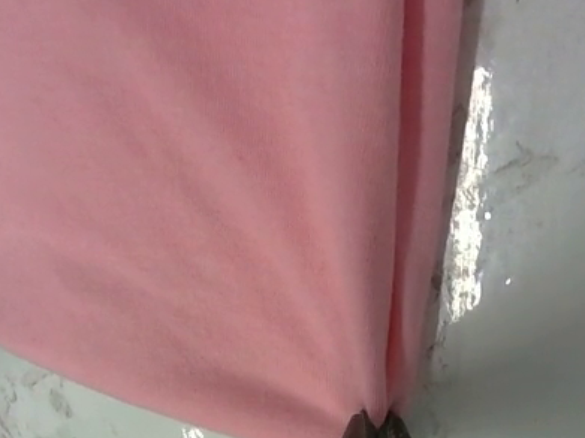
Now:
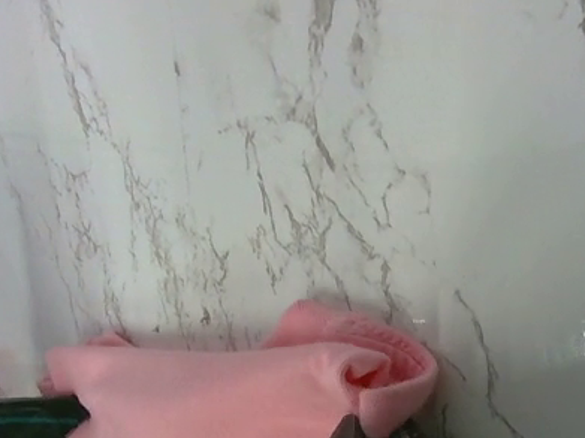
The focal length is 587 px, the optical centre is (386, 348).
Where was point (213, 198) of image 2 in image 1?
out of view
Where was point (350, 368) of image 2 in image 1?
moved
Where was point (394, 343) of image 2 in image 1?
moved
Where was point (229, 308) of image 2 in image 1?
out of view
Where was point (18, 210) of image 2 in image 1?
out of view
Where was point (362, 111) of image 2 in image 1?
out of view
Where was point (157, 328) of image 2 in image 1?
out of view
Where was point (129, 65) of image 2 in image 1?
out of view
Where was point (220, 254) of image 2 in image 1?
out of view
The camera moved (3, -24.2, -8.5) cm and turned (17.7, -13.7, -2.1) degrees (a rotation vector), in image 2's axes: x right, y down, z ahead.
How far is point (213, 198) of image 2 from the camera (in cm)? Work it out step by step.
Match in image 1: out of view, so can't triangulate
Estimated depth ≈ 19.2 cm
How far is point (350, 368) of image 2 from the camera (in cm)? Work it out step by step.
Match in image 1: it moved, so can't triangulate
Estimated depth ≈ 14.7 cm
